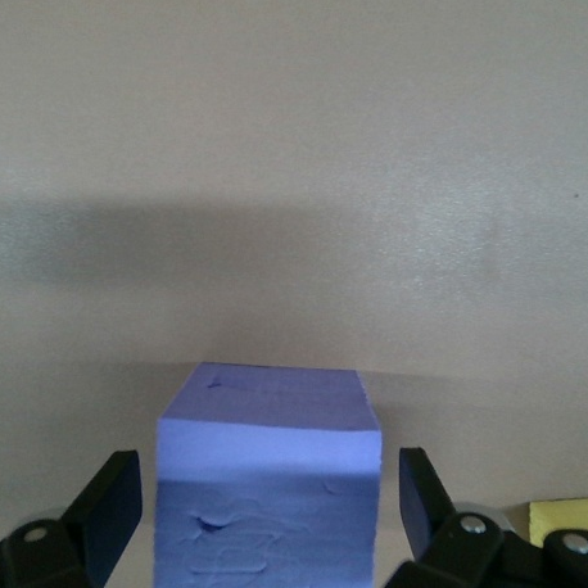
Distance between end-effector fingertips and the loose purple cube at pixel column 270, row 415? Something like 3.7 centimeters.
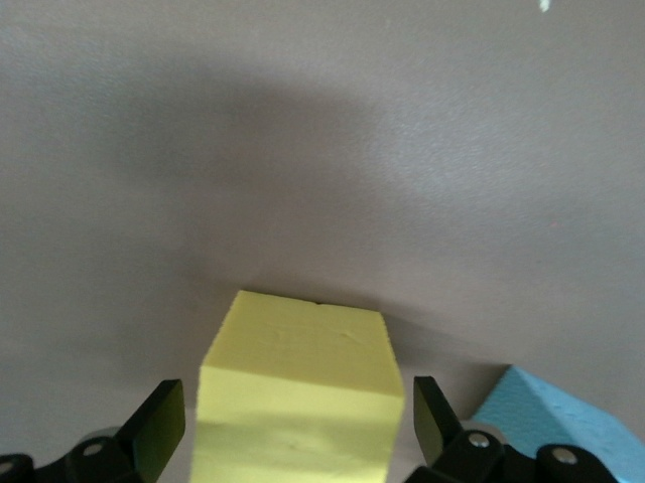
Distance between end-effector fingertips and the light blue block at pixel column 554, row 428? Something like 9.9 centimeters.
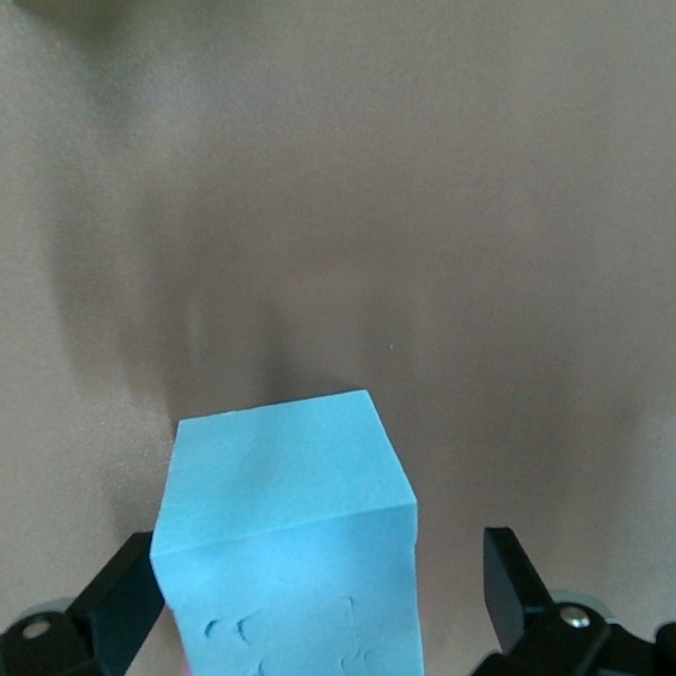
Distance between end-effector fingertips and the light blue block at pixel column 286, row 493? Something like 4.7 centimeters.
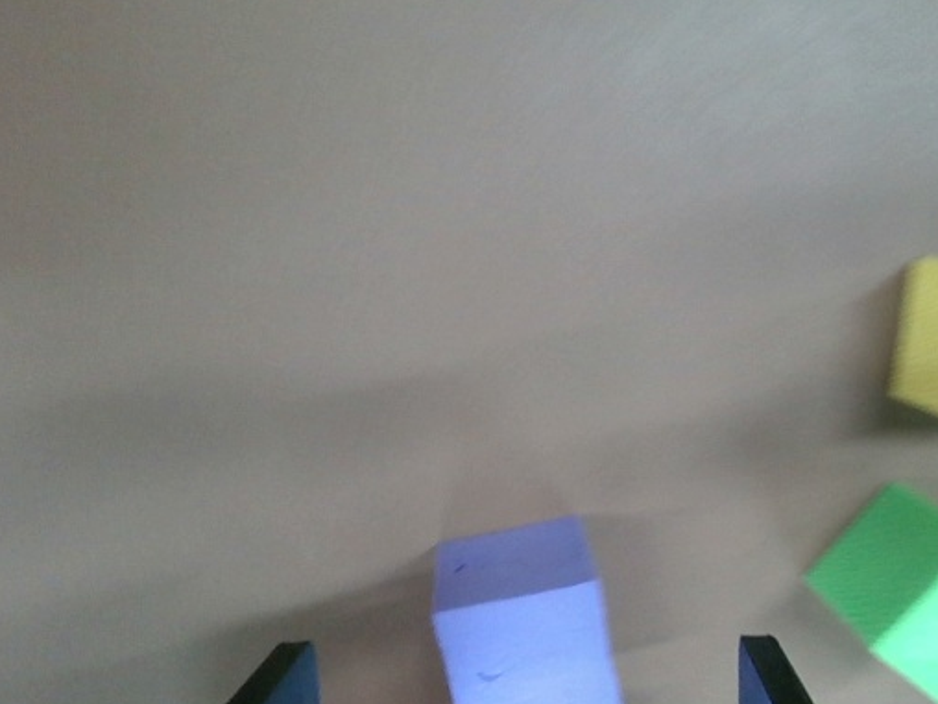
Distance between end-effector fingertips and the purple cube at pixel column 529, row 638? Something like 8.0 centimeters.
